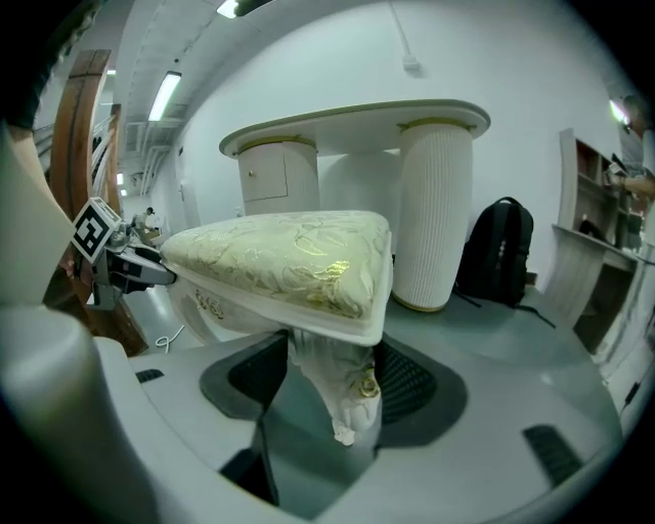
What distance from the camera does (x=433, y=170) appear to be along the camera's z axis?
1.310 ft

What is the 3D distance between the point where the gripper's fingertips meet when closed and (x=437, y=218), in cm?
53.1

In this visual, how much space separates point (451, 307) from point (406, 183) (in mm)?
540

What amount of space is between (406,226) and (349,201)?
1.764 ft

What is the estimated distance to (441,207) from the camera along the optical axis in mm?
422

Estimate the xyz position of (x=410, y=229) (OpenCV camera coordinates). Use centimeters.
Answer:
(30.4, -11.4, 52.6)

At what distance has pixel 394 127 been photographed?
1.438ft

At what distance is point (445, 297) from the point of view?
0.538 metres

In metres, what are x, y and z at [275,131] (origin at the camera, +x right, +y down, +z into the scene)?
(-0.194, -0.476, 0.456)

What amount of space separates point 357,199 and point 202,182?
2.331 meters

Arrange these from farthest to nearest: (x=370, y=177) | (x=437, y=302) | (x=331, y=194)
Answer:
(x=331, y=194) > (x=370, y=177) > (x=437, y=302)

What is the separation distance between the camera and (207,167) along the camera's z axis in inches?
62.69

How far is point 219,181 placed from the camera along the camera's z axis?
5.091ft

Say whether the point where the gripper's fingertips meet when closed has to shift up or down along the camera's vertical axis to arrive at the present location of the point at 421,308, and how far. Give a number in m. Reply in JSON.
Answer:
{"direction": "down", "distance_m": 0.143}

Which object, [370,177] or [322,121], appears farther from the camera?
[370,177]

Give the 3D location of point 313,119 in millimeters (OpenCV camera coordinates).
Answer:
(-49, -469, 406)

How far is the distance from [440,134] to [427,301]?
1.944 ft

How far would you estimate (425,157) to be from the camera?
401 millimetres

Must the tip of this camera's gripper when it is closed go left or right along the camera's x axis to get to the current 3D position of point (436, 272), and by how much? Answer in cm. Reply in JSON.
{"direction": "right", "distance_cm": 39.9}

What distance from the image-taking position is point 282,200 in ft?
2.019

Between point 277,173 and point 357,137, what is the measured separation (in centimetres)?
37.7

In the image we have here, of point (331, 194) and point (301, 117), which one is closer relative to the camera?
point (301, 117)

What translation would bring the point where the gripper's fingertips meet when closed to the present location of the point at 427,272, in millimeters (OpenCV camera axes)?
(367, -8, 401)

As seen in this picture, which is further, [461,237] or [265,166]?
[265,166]

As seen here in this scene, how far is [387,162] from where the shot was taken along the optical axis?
794mm

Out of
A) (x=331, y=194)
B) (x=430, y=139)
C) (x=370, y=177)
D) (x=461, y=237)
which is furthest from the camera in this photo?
(x=331, y=194)

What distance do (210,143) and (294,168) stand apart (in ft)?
6.465
